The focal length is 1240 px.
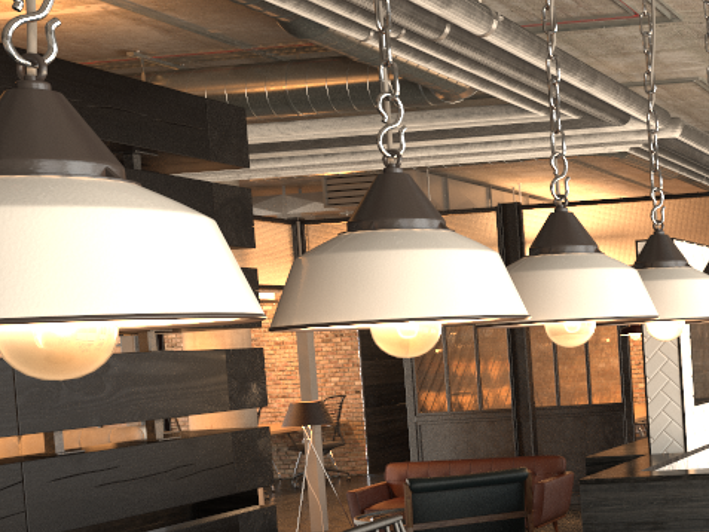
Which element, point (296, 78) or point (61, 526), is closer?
point (61, 526)

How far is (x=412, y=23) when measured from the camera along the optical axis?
4905 mm

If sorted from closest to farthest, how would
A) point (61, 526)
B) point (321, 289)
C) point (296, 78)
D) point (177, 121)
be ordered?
point (321, 289)
point (61, 526)
point (177, 121)
point (296, 78)

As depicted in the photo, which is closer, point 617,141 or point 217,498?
point 217,498

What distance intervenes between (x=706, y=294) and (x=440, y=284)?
136 centimetres

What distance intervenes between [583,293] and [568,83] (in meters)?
3.92

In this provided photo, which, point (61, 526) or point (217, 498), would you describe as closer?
point (61, 526)

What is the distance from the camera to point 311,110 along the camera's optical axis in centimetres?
698

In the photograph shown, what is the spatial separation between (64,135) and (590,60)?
6.09 m

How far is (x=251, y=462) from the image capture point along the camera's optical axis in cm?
660

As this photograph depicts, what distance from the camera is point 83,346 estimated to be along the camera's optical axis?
4.48ft

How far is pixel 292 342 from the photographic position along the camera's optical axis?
17691 mm

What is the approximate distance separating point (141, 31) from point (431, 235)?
5.20 meters

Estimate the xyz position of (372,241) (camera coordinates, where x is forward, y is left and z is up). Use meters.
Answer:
(1.88, -0.02, 0.03)

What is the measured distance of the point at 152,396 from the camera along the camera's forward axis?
6068mm

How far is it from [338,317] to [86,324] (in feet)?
1.67

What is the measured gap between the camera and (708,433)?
7.71 metres

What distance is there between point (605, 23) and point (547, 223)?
13.2 feet

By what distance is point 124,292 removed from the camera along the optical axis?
49.4 inches

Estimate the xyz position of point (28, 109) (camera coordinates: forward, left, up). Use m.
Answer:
(1.38, 0.27, 0.14)

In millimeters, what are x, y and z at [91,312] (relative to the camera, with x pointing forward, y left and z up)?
(1237, 204, -43)

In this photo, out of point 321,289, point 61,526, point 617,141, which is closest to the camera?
point 321,289

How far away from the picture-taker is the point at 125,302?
1251 mm
